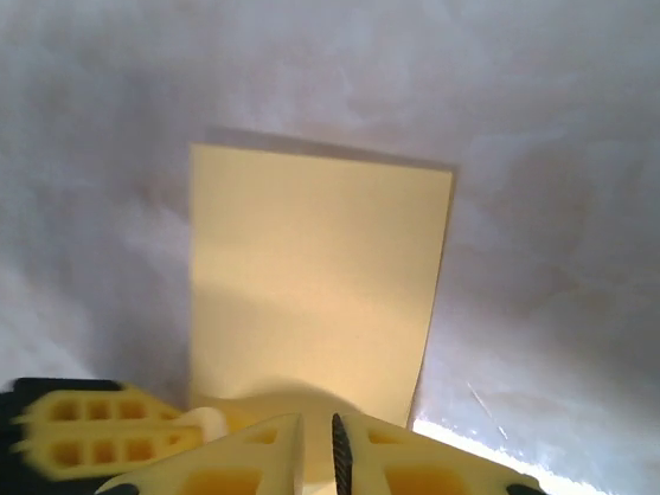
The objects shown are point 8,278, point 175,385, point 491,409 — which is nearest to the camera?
point 491,409

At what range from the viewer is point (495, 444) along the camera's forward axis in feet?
0.399

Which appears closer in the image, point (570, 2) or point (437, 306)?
point (570, 2)

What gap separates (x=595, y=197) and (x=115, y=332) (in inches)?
8.22

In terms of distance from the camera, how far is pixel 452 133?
0.123 metres

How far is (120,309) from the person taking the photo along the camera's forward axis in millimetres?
219

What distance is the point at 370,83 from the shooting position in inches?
5.32

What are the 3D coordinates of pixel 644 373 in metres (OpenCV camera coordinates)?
(0.069, 0.028, 0.102)

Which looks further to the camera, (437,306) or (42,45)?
(42,45)

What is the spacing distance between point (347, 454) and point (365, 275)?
2.88 inches

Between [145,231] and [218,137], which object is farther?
[145,231]

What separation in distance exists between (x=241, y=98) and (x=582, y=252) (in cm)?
11.8

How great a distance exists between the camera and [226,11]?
16.5 cm

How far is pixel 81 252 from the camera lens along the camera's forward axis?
23.5 centimetres

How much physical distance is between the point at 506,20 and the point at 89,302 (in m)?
0.222

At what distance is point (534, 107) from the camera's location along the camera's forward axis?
0.364 feet

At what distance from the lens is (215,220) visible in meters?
0.176

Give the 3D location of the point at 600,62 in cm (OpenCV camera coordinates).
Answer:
(5.9, -4.0, 10.3)

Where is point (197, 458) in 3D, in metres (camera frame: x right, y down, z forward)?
(-0.020, 0.032, 0.070)

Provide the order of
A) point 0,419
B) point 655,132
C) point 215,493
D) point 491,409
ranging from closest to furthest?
point 215,493, point 655,132, point 491,409, point 0,419

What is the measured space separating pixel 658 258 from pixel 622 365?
25mm

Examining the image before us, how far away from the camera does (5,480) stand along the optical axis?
135 millimetres

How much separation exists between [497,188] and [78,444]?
155 millimetres
